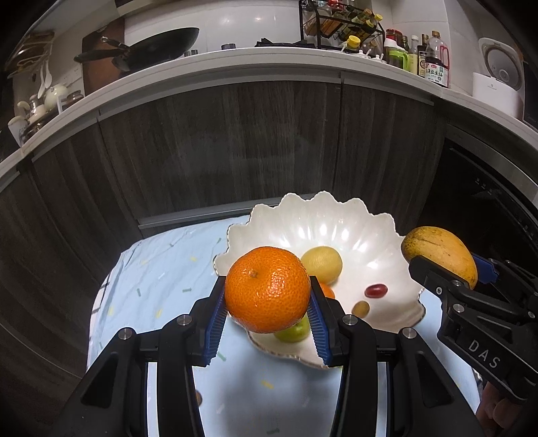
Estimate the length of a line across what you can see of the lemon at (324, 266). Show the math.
True span ≈ 5.2 cm
Endpoints: (314, 247), (333, 281)
Apparent span = √((333 - 314)² + (281 - 247)²) = 39 px
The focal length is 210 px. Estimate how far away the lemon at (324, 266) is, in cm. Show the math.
Depth = focal length × true span / apparent span = 210 × 5.2 / 39 = 28.0 cm
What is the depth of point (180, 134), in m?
0.405
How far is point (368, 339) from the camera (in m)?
0.060
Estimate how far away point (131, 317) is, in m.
0.247
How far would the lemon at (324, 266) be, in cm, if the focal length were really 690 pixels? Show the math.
Depth = focal length × true span / apparent span = 690 × 5.2 / 39 = 92.0 cm
